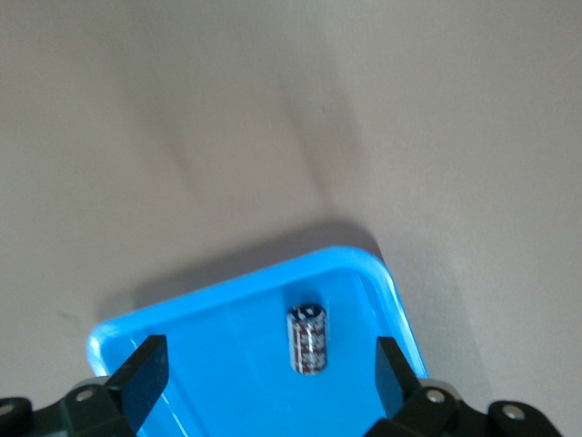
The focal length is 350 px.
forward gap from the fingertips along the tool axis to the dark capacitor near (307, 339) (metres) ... 0.095
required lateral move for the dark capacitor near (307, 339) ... right
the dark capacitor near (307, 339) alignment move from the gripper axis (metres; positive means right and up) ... 0.021, -0.033
